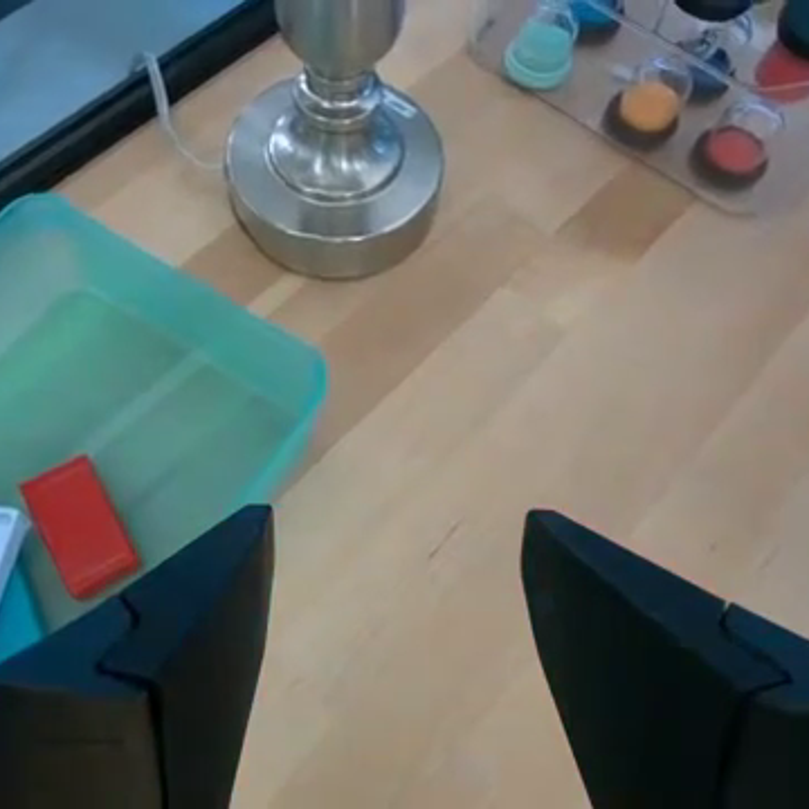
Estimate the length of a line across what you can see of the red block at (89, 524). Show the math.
Physical span ≈ 3.6 cm
Opposite edges: (45, 546), (116, 511)
Apparent span = √((116 - 45)² + (546 - 511)²) = 79 px
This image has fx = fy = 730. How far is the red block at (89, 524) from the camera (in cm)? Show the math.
Depth = focal length · physical span / apparent span = 730 · 3.6 / 79 = 33.3 cm
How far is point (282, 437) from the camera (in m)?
0.38
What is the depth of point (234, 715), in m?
0.08
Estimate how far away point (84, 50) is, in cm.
166.3
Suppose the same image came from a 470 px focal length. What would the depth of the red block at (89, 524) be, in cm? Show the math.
Depth = focal length · physical span / apparent span = 470 · 3.6 / 79 = 21.4 cm
